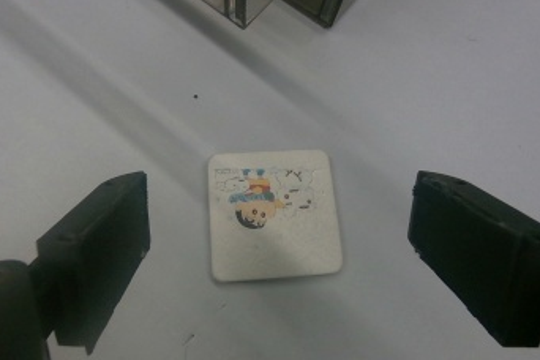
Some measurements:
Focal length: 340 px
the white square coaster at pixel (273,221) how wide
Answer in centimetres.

Maybe 5.8 centimetres.

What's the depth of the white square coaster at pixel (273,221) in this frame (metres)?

The white square coaster at pixel (273,221) sits about 0.157 metres away.

